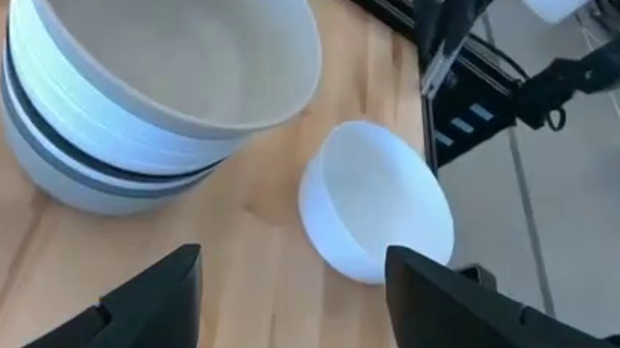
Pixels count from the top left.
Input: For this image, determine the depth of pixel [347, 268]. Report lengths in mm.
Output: 427 mm
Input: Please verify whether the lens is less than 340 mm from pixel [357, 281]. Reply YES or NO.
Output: NO
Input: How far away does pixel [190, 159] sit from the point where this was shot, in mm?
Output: 257 mm
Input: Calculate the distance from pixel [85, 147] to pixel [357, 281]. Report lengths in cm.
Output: 29.0 cm
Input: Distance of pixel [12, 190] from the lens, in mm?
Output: 300 mm
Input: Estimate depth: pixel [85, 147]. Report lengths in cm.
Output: 24.3 cm
